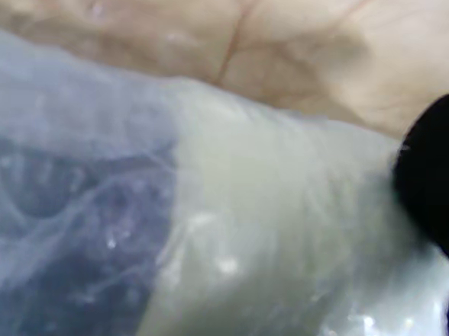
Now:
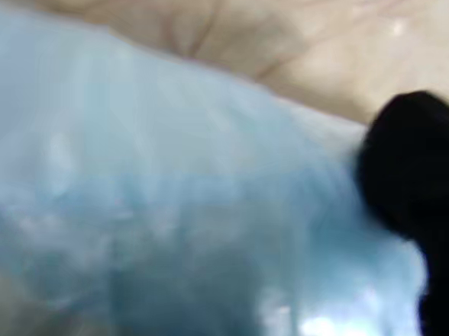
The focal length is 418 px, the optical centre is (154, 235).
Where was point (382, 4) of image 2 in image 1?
out of view
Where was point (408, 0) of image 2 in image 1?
out of view
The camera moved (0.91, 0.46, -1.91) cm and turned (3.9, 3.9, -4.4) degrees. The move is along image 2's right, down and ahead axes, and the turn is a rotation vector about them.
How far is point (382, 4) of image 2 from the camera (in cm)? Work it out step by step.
In image 1: out of view, so can't triangulate
Depth by eye ≈ 10.2 cm
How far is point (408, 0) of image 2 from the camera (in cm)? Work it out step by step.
In image 1: out of view, so can't triangulate
Depth by eye ≈ 10.2 cm
